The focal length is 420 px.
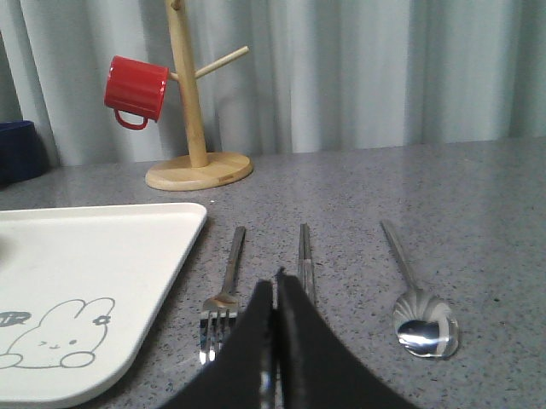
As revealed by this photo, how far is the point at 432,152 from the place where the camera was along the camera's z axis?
61.9 centimetres

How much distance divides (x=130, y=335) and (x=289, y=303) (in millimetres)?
211

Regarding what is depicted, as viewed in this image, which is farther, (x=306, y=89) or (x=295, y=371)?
(x=306, y=89)

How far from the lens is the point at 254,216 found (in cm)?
44.6

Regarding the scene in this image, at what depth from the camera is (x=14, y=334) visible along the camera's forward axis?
0.929ft

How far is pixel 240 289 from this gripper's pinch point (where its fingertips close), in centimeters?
20.5

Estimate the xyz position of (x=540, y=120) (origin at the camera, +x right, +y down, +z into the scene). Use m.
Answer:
(0.412, -0.113, 0.646)

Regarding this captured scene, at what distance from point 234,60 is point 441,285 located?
460 mm

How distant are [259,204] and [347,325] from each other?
0.226 m

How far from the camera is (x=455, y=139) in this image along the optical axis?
666mm

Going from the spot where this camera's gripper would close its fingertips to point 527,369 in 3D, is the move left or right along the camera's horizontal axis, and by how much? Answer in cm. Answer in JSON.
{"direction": "right", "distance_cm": 13.3}

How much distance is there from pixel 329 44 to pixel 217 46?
167mm

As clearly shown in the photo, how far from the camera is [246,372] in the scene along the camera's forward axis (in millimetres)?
71

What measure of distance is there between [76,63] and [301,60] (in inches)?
13.75

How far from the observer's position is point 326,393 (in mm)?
64

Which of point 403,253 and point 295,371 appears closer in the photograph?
point 295,371

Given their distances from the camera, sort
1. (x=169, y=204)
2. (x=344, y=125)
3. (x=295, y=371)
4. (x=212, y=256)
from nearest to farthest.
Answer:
(x=295, y=371) < (x=212, y=256) < (x=169, y=204) < (x=344, y=125)

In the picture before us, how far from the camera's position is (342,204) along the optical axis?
0.456 meters

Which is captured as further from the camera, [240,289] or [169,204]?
[169,204]

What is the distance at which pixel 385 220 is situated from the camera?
0.408 m

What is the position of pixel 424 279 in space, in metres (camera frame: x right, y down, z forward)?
(0.113, 0.063, 0.310)

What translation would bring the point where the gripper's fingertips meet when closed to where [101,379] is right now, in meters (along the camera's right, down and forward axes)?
(-0.090, 0.064, 0.102)

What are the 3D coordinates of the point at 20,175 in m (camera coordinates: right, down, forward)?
(-0.371, -0.029, 0.629)

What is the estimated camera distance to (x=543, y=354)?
0.234m

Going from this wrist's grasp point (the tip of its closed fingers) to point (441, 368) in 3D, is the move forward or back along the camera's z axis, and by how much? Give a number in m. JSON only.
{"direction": "forward", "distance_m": 0.114}

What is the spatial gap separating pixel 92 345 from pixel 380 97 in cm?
53.2

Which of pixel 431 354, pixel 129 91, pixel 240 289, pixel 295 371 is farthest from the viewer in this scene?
pixel 129 91
